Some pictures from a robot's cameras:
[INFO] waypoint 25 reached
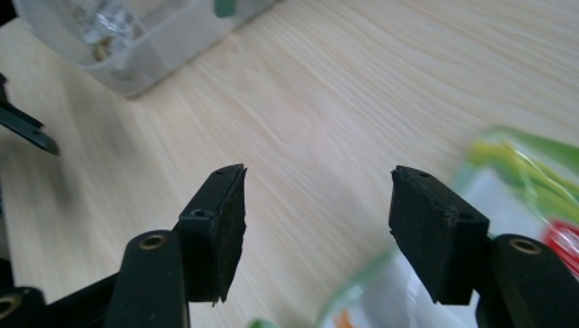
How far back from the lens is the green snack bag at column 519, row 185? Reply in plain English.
The depth is 180 millimeters.

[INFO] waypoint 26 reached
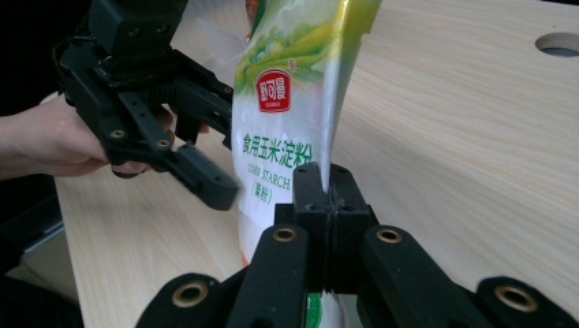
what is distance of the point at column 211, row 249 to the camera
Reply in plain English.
Somewhere near 248 millimeters.

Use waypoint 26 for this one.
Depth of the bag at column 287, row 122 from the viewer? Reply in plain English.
Roughly 125 millimeters from the viewpoint.

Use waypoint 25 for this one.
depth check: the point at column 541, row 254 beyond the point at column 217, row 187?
no

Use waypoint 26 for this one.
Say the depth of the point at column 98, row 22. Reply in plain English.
168 millimeters or so.

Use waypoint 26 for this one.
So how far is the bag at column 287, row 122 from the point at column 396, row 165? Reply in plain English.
Around 166 millimeters, point to point.

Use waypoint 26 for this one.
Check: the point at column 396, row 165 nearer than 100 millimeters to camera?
no

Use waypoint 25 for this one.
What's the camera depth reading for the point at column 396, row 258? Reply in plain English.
I'd estimate 177 millimeters.

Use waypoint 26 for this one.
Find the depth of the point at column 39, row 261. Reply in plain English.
388 millimeters or so.

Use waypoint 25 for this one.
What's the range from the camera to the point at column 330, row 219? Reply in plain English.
I'd say 197 millimeters.

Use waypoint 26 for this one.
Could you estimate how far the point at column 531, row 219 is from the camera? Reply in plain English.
I'd estimate 205 millimeters.

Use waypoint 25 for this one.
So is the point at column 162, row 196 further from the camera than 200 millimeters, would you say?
yes

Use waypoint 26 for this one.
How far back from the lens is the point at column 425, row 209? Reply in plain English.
It's roughly 227 millimeters from the lens.

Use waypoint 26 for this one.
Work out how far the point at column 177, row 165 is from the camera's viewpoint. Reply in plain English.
The camera is 165 millimeters from the point at column 177, row 165.

